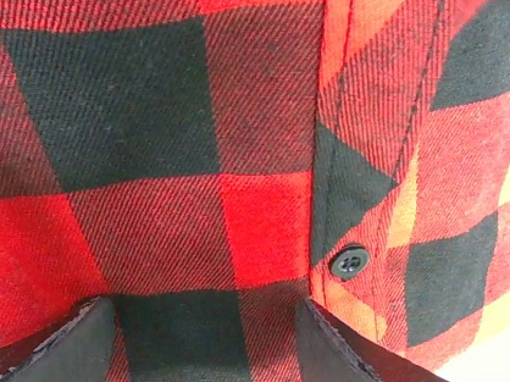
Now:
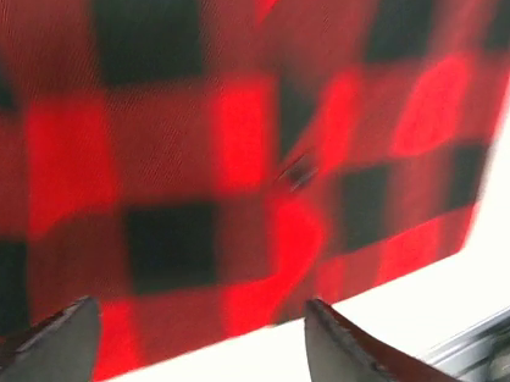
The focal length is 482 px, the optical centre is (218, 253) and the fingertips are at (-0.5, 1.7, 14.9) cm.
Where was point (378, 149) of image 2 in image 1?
[462, 205]
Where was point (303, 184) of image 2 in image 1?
[356, 268]
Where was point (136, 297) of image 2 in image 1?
out of view
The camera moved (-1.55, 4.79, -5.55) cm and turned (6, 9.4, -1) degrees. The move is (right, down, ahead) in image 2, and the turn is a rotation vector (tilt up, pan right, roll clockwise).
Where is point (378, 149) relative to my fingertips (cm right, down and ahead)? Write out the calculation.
Match in image 1: (462, 205)
Lens distortion: small
Without the rotation = (462, 205) rotated by (-6, -9.4, 1) degrees = (369, 261)
Shift in y = 261 - 149 = 112 px
Pixels from centre = 261 - 253 = 8 px
Depth = (focal length * move down - pixels from centre * move ahead) / shift = (482 * 4.79 - 8 * (-5.55)) / 112 = (2308.78 - (-44.4)) / 112 = 2353.18 / 112 = 21.0 cm
Right of the camera = (x - centre x) * depth / focal length = (378 - 218) * 21.0 / 482 = 7.0 cm
Down from the camera = (y - centre y) * depth / focal length = (149 - 253) * 21.0 / 482 = -4.5 cm
From the fingertips = (right, down, depth) - fingertips = (7.0, -4.5, 21.0) - (-0.5, 1.7, 14.9) = (7.5, -6.2, 6.1) cm
Would the fingertips close on that exact spot? no
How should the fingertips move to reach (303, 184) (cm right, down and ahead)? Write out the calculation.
Match in image 1: (356, 268)
Lens distortion: small
Without the rotation = (356, 268) rotated by (-6, -9.4, 1) degrees = (274, 319)
Shift in y = 319 - 184 = 135 px
Pixels from centre = 319 - 253 = 66 px
Depth = (focal length * move down - pixels from centre * move ahead) / shift = (482 * 4.79 - 66 * (-5.55)) / 135 = (2308.78 - (-366.3)) / 135 = 2675.08 / 135 = 19.8 cm
Right of the camera = (x - centre x) * depth / focal length = (303 - 218) * 19.8 / 482 = 3.5 cm
Down from the camera = (y - centre y) * depth / focal length = (184 - 253) * 19.8 / 482 = -2.8 cm
From the fingertips = (right, down, depth) - fingertips = (3.5, -2.8, 19.8) - (-0.5, 1.7, 14.9) = (4.0, -4.5, 4.9) cm
Would the fingertips close on that exact spot? no
